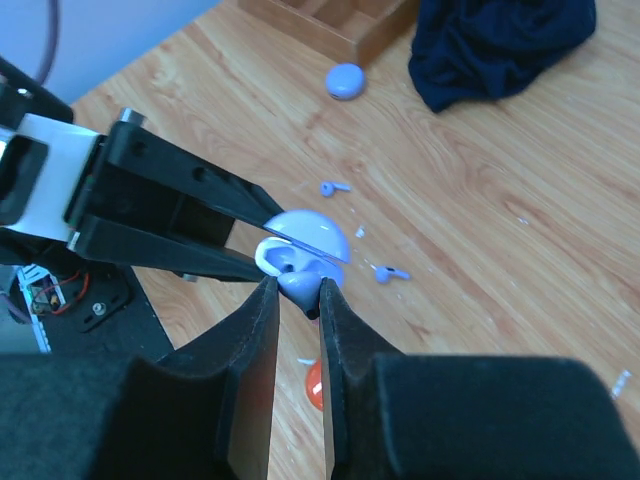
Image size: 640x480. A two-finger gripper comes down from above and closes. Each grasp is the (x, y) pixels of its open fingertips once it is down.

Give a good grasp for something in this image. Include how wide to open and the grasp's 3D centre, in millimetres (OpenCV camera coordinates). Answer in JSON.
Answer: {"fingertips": [[384, 252], [397, 297]], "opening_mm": 48, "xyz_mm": [72, 36, 381]}

